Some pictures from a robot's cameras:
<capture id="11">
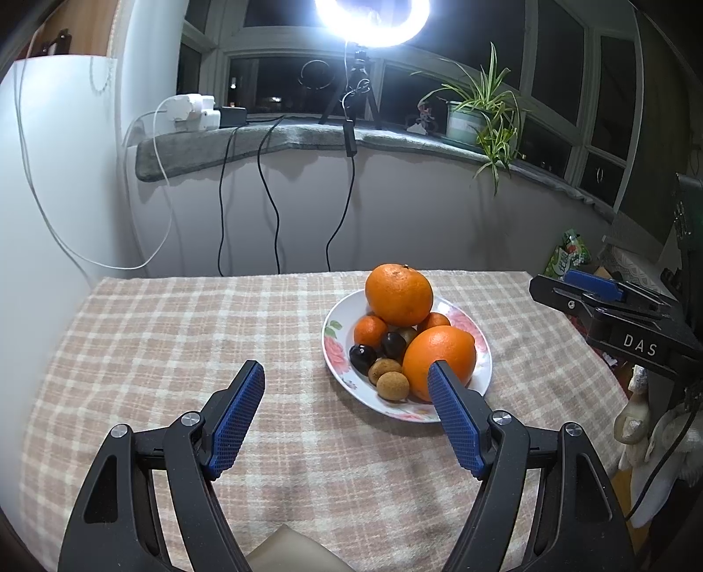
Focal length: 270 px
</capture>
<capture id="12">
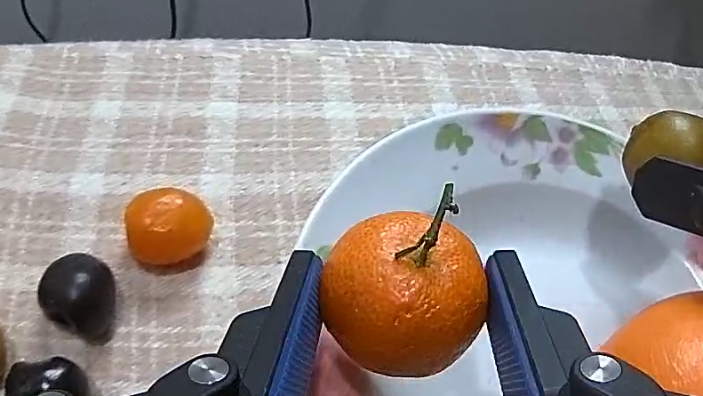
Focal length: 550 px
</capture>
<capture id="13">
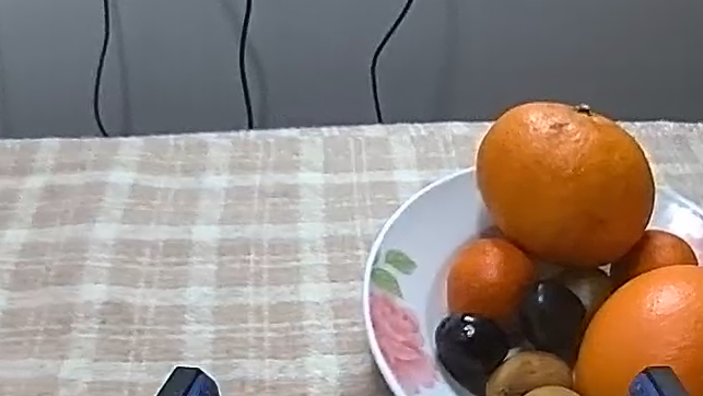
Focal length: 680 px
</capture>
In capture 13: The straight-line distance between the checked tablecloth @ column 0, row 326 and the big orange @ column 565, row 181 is 23.5 centimetres.
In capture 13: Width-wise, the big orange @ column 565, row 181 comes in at 7.2 centimetres.
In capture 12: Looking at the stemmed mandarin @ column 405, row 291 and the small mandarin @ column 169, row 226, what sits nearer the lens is the stemmed mandarin.
